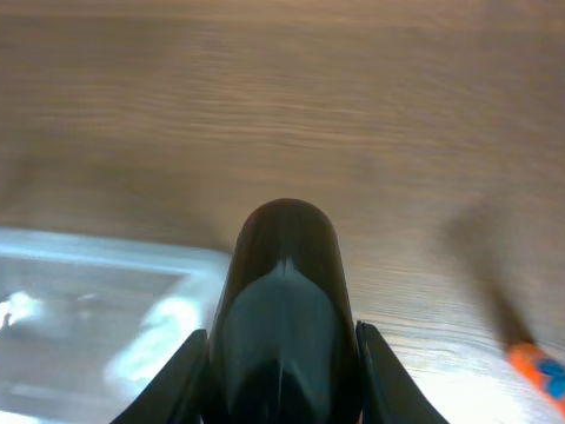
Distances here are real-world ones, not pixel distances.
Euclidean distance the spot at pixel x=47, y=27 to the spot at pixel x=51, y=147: 11 cm
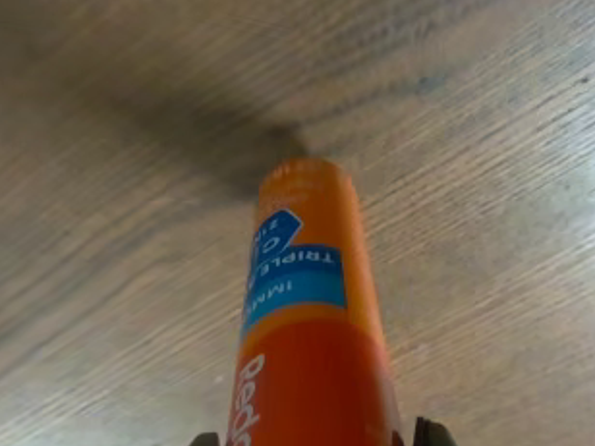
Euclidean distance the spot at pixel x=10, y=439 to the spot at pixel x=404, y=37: 20 cm
